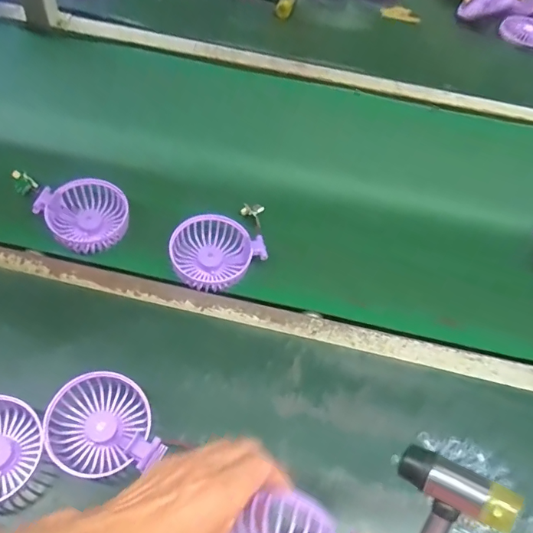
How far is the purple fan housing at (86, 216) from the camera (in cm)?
50.8
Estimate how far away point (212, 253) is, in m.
0.483
